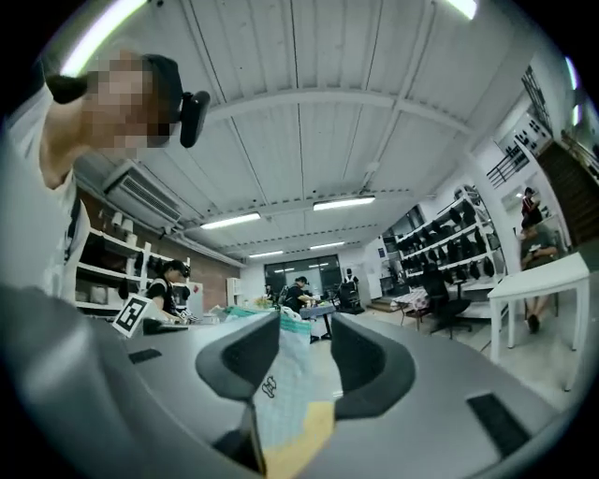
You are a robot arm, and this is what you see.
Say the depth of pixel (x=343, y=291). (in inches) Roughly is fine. Approx. 148 inches.
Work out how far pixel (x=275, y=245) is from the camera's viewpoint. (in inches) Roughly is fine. Approx. 189 inches.
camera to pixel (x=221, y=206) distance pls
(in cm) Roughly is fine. Approx. 261 centimeters.
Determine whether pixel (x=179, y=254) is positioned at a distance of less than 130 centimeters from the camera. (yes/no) No.
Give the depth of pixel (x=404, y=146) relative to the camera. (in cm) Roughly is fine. Approx. 172 centimeters.
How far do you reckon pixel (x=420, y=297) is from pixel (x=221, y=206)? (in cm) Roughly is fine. Approx. 400 centimeters.
